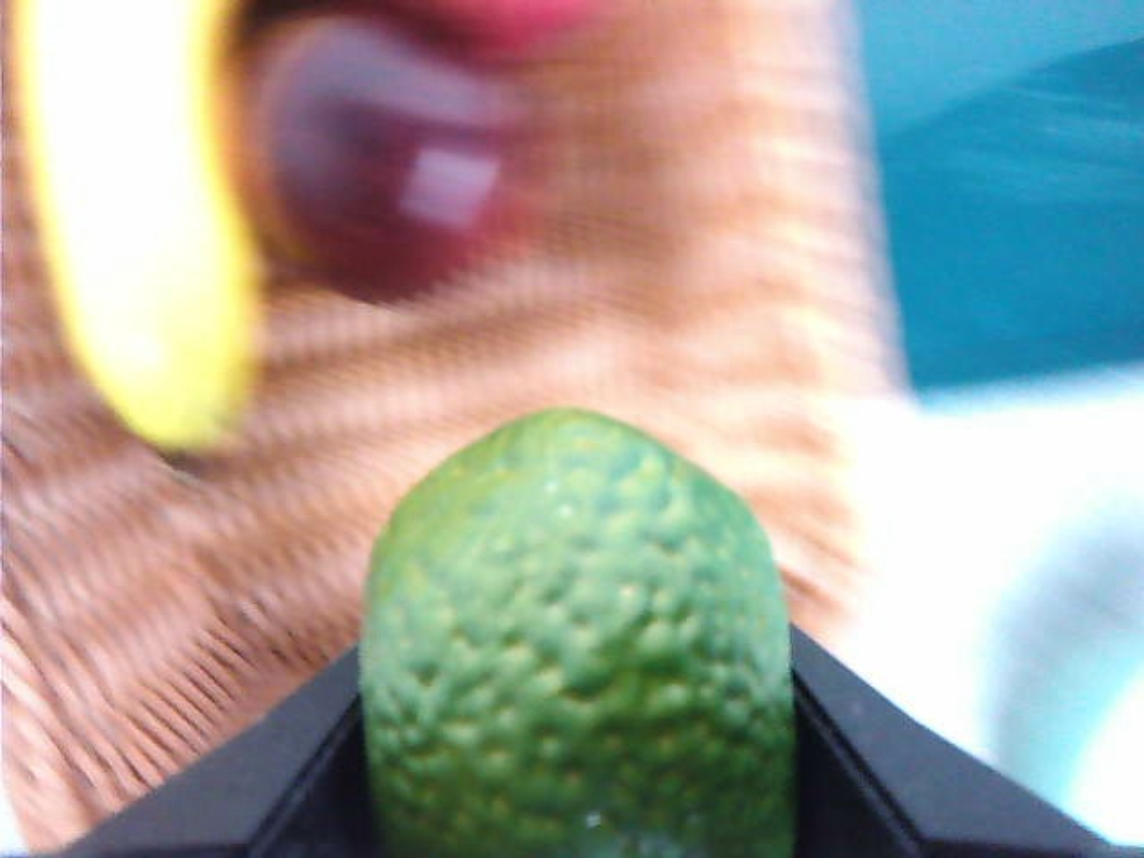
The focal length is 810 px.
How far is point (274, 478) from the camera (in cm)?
22.0
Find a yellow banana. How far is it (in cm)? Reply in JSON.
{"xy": [149, 242], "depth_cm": 17.0}
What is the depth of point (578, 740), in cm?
7.3
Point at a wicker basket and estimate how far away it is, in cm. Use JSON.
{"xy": [692, 299], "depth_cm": 22.1}
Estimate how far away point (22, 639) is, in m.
0.17
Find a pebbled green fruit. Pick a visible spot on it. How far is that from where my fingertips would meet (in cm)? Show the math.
Where the fingertips would meet: at (592, 625), depth ≈ 12.3 cm
Pebbled green fruit: at (578, 642), depth ≈ 7.5 cm
Ahead = object depth - fingertip depth = 7.5 - 12.3 = -4.8 cm
Right of the fingertips ≈ -0.2 cm
Down from the fingertips ≈ -1.0 cm
Total distance = √(ahead² + right² + down²) = √((-4.8)² + (-0.2)² + (-1.0)²) = 4.9 cm
